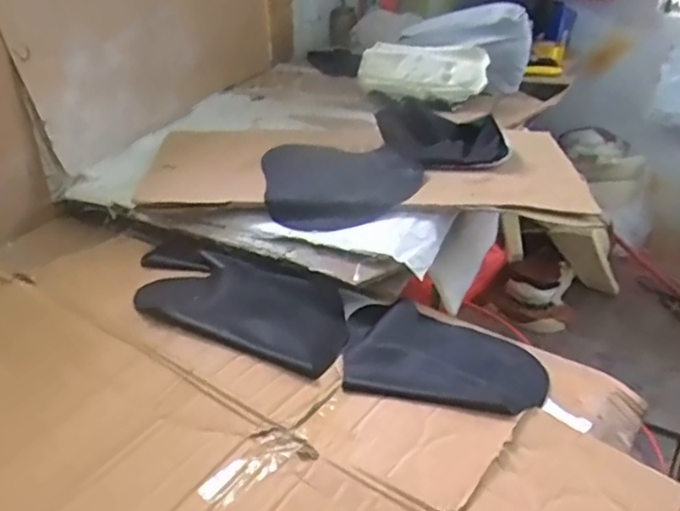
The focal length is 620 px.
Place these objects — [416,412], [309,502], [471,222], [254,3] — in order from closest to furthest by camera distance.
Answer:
[309,502] → [416,412] → [471,222] → [254,3]

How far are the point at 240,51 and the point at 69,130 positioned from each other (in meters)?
0.572

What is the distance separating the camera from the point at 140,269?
3.463ft

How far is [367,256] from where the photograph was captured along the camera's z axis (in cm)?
103.7

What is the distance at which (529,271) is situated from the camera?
1976 mm

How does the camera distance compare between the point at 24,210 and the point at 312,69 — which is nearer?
the point at 24,210

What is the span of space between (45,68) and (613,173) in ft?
6.078

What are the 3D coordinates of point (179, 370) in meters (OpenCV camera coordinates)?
(-0.222, 0.160, 0.854)

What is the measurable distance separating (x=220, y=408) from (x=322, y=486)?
0.180 meters

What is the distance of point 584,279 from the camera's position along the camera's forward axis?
6.688ft

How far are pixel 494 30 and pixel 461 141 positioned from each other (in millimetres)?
409

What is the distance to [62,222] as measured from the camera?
4.314ft

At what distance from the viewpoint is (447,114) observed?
4.691ft

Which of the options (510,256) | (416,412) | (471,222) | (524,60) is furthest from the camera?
(510,256)

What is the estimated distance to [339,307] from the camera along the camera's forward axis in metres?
1.013

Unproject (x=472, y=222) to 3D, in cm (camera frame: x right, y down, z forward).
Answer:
(24.9, -6.1, 116.3)

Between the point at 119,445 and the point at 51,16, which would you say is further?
the point at 51,16

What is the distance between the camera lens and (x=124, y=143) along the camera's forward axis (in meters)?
1.402

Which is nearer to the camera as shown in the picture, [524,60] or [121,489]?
[121,489]

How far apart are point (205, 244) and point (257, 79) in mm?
739

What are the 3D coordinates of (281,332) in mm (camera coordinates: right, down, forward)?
(-89, 118, 939)

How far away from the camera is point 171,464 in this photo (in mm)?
755

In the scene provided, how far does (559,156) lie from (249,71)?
86.9cm
